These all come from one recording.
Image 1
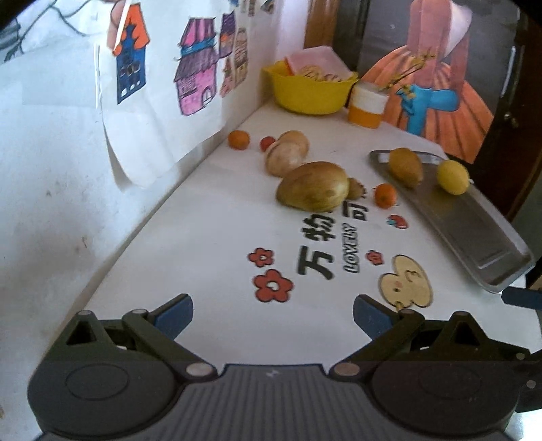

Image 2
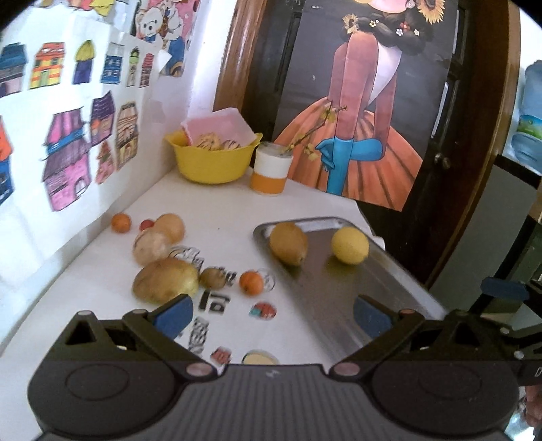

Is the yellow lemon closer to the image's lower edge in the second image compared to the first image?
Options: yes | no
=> yes
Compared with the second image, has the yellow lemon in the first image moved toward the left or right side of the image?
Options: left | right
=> right
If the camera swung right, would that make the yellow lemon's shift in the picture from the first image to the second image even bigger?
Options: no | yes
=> yes
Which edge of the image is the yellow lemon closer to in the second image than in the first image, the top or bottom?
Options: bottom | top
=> bottom
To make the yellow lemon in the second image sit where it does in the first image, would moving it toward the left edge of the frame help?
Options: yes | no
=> no
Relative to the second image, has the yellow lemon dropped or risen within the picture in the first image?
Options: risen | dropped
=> risen
